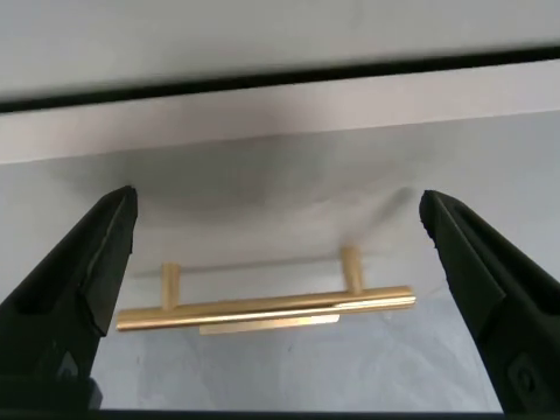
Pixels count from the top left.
### I need to know if the point at <145, 391> is closer than 100 centimetres to the camera. Write 1 for yes and 0 for no.
1

### how far away is the point at <301, 342> from the camera in this shot
Report lengths in centimetres.
61.7 centimetres.

### From where this photo was taken, how far away is the point at <365, 380>? Report lengths in centimetres.
59.5 centimetres.

### If I'm looking through this camera, how far away is the point at <118, 342>? Report lengths in centimetres.
62.3 centimetres.

